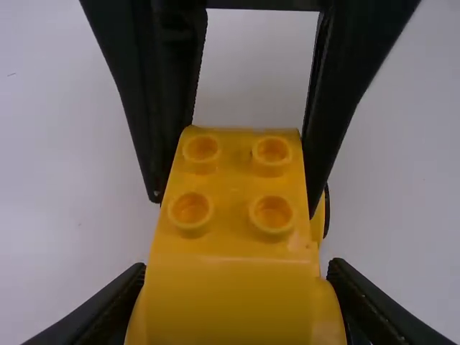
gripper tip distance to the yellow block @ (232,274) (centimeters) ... 4.2
